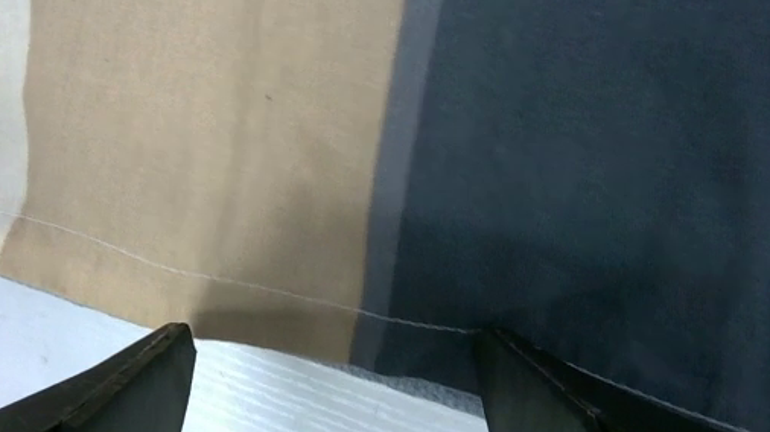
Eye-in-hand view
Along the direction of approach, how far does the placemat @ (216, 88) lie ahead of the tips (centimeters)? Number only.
4.2
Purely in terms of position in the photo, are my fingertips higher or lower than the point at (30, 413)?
higher
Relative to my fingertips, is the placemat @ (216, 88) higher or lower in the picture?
higher
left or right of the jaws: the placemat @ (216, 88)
left
